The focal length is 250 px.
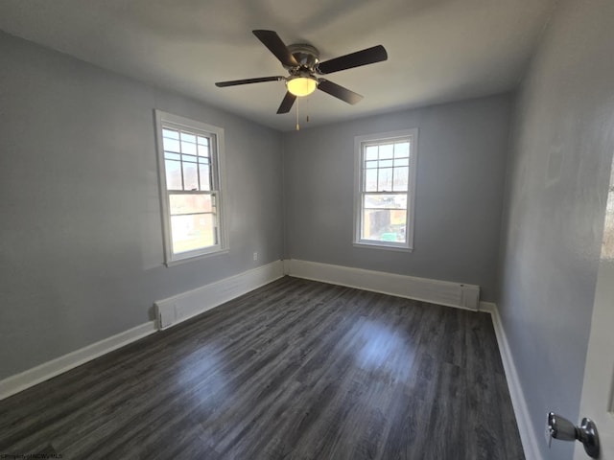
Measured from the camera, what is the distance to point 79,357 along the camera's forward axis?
7.34 feet

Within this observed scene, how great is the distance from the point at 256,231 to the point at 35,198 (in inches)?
99.2

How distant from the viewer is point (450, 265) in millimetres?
3354

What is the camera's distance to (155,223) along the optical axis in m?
2.76

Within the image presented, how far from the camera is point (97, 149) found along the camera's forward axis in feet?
7.52

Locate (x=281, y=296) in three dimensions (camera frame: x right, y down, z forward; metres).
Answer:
(-0.37, 0.98, 3.74)

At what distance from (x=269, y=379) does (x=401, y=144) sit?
10.9 feet

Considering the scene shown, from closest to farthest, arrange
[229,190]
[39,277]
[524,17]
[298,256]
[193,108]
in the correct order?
[524,17] → [39,277] → [193,108] → [229,190] → [298,256]

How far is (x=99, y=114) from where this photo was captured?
2.30 m

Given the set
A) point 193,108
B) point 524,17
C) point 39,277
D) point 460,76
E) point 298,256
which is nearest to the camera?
point 524,17

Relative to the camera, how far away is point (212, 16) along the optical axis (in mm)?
1689

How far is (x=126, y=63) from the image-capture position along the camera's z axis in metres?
2.25

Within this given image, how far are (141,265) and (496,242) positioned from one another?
4043mm

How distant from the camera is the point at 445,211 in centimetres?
333

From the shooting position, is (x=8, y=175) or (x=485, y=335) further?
(x=485, y=335)

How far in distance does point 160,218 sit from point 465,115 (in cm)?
378

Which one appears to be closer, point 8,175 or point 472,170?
point 8,175

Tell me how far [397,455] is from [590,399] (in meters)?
1.26

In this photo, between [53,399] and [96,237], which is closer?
[53,399]

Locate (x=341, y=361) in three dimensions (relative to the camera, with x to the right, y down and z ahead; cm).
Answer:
(30, 118, 227)

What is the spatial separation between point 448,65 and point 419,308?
271 cm

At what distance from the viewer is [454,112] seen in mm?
3158

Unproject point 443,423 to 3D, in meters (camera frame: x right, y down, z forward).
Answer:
(0.88, 1.24, 1.63)
